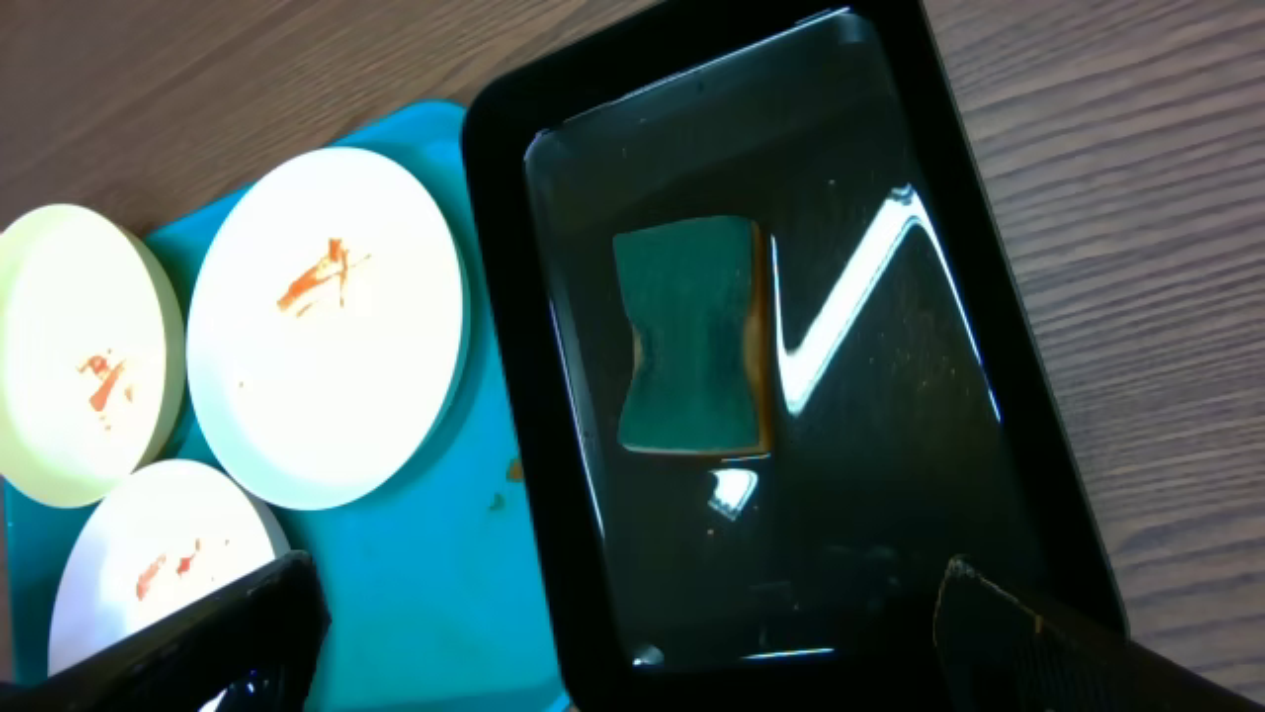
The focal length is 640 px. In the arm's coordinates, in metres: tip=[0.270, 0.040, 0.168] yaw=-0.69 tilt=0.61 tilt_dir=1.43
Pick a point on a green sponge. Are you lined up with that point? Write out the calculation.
Green sponge: pixel (692, 266)
Where the gripper would land, going straight down: (778, 471)
Offset right in the picture: about -0.028 m
Offset up in the picture: about 0.082 m
Picture right, in the arm's axes = (cos(yaw), sin(yaw)) = (cos(-0.69), sin(-0.69)) = (0.771, -0.637)
Picture up, in the arm's axes = (-sin(yaw), cos(yaw)) = (0.637, 0.771)
Move = offset right * picture right + offset up * picture up = -0.028 * (0.771, -0.637) + 0.082 * (0.637, 0.771) = (0.031, 0.081) m
Goal = tip + move = (0.270, 0.040) + (0.031, 0.081) = (0.301, 0.121) m
Distance to move = sqrt(0.031^2 + 0.081^2) = 0.087 m
Lined up (within 0.02 m)? 0.087 >= 0.02, so no
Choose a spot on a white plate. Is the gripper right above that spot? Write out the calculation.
White plate: pixel (327, 313)
Where the gripper would land, going straight down: (778, 471)
Offset right in the picture: about -0.242 m
Offset up in the picture: about 0.076 m
Picture right, in the arm's axes = (cos(yaw), sin(yaw)) = (cos(-0.69), sin(-0.69)) = (0.771, -0.637)
Picture up, in the arm's axes = (-sin(yaw), cos(yaw)) = (0.637, 0.771)
Move = offset right * picture right + offset up * picture up = -0.242 * (0.771, -0.637) + 0.076 * (0.637, 0.771) = (-0.138, 0.213) m
Goal = tip + move = (0.270, 0.040) + (-0.138, 0.213) = (0.132, 0.253) m
Distance to move = sqrt((-0.138)^2 + 0.213^2) = 0.254 m
Lined up (within 0.02 m)? 0.254 >= 0.02, so no
